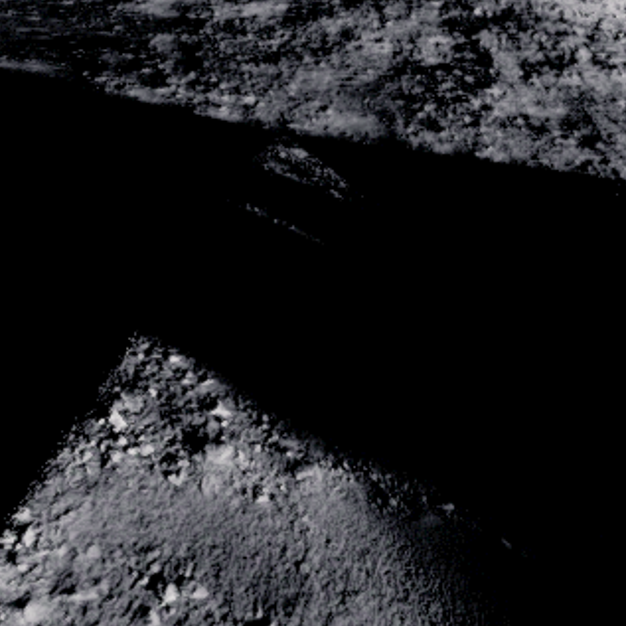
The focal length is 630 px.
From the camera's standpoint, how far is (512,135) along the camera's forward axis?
10.3m

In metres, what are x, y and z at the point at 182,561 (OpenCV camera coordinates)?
(-0.27, 0.51, 1.26)

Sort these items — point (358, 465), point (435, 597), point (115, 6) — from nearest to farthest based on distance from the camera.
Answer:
point (435, 597), point (358, 465), point (115, 6)

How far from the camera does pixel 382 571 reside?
4.96 ft

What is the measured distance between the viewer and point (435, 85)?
36.0 feet

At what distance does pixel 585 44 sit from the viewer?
1618 cm

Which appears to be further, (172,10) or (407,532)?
(172,10)

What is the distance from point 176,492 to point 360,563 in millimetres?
462

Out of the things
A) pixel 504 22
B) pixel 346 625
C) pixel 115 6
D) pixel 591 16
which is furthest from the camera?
pixel 591 16

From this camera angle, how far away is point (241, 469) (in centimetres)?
161

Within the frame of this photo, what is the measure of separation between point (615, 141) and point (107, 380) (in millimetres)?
12028

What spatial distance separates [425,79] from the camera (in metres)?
11.1

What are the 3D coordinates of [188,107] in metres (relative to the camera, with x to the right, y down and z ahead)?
(-1.48, -2.39, 7.24)

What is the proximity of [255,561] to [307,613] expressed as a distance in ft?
0.48

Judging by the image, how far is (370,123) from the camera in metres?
8.75

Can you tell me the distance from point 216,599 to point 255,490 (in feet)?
1.20

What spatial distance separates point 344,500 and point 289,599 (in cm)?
42

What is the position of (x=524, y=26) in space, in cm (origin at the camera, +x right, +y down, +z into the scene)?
(483, -671, 1565)

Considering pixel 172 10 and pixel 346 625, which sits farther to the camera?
pixel 172 10

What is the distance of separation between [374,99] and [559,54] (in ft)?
24.7

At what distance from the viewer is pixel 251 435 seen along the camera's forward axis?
69.3 inches

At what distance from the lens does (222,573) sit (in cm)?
128

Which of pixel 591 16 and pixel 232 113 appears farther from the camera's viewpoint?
pixel 591 16
